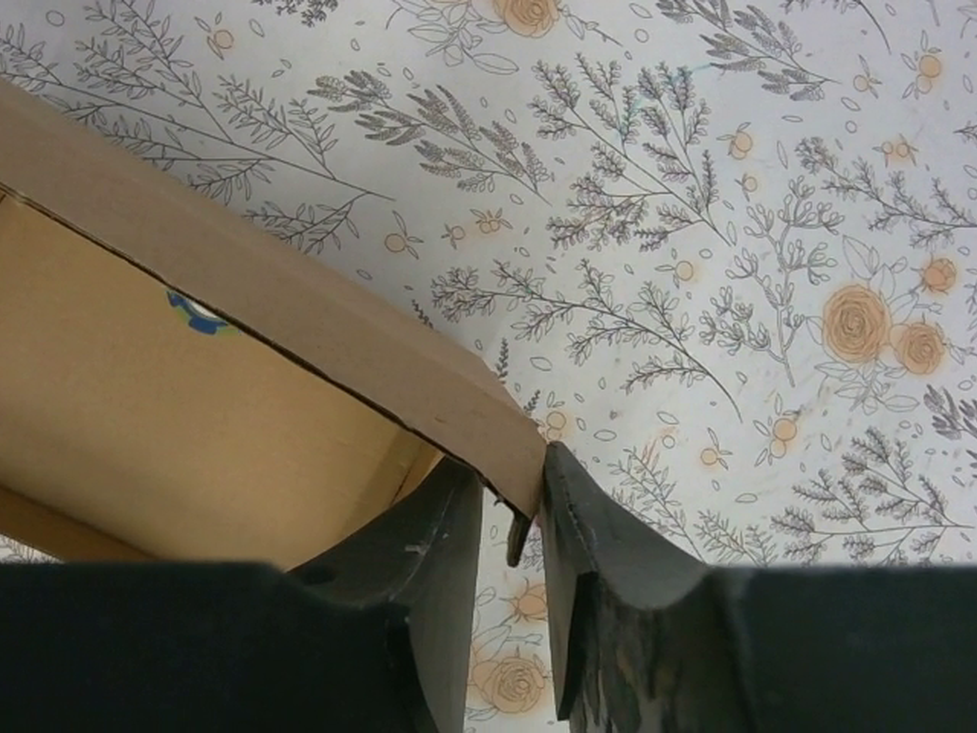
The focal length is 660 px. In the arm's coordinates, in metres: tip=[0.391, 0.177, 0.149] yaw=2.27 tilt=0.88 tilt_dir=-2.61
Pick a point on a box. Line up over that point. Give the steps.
Box: pixel (148, 393)
Where the gripper would land: (509, 455)
Gap right in the picture: about -0.122 m
Gap up in the picture: about 0.011 m
Picture right, in the arm's axes = (cos(yaw), sin(yaw)) = (cos(2.27), sin(2.27)) = (-0.644, 0.765)
Picture up, in the arm's axes = (-sin(yaw), cos(yaw)) = (-0.765, -0.644)
Move = gap right * picture right + gap up * picture up = -0.122 * (-0.644, 0.765) + 0.011 * (-0.765, -0.644) = (0.070, -0.100) m
Goal = tip + move = (0.391, 0.177) + (0.070, -0.100) = (0.461, 0.077) m
Length of the move = sqrt(0.070^2 + (-0.100)^2) = 0.122 m
Lined up to begin with (within 0.02 m)? 0.122 >= 0.02, so no
